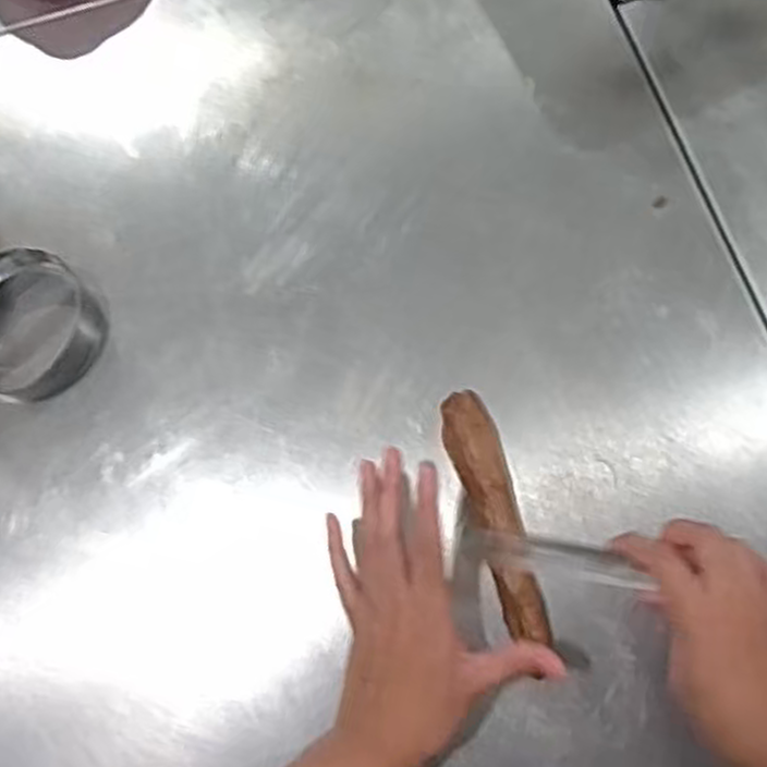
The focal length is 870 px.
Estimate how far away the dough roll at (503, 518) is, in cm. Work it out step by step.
Endpoints: (459, 392), (526, 642)
Actual span ≈ 16.8 cm
Span in pixels = √((526 - 459)² + (642 - 392)²) = 259 px
Depth = focal length × actual span / span in pixels = 870 × 16.8 / 259 = 56.4 cm
